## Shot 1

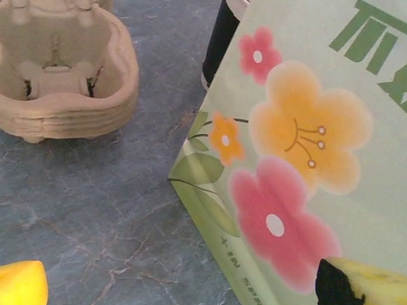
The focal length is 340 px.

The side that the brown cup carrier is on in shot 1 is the left.
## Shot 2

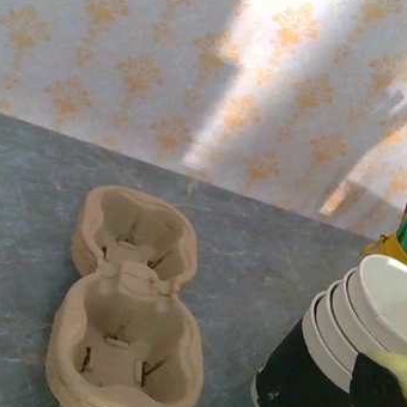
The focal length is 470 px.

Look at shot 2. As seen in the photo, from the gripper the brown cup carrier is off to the left.
